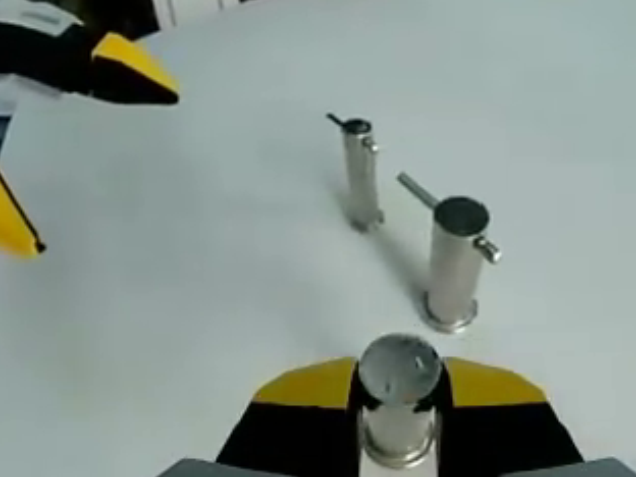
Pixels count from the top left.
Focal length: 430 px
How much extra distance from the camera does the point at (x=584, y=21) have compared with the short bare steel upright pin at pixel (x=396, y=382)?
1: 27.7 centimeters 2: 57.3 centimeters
1

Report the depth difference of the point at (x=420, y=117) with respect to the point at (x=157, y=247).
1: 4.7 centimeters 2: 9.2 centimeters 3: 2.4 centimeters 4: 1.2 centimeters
1

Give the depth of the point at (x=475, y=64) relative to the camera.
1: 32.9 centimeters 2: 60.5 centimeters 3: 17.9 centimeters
1

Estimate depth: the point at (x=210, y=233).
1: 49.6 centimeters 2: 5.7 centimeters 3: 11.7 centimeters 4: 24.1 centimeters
4

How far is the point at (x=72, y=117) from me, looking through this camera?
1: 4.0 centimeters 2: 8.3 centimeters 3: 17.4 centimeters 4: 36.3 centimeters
4

